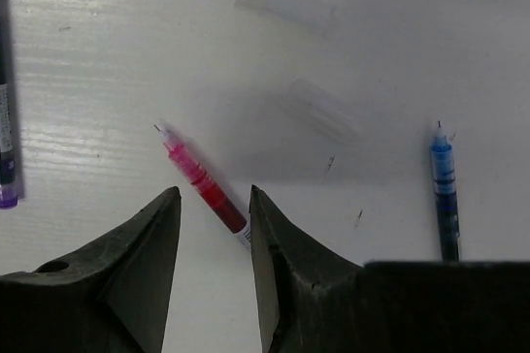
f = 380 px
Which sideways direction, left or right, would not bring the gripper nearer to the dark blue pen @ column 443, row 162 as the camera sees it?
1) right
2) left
2) left

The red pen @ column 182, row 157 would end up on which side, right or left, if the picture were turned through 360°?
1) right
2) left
2) left

